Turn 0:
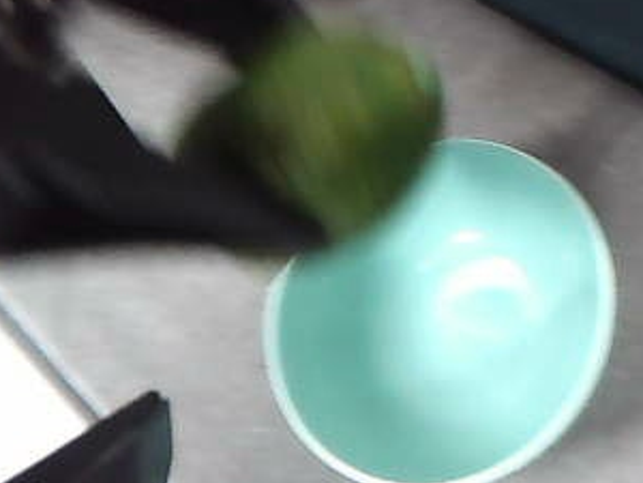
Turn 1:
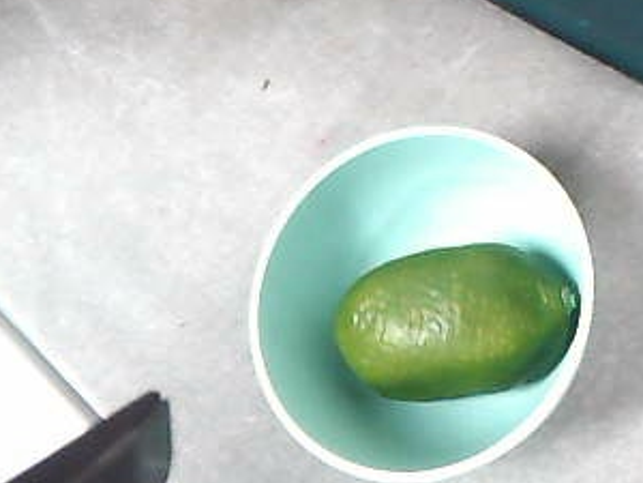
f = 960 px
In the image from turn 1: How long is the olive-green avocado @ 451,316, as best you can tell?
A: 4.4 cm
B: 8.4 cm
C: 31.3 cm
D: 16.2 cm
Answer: B
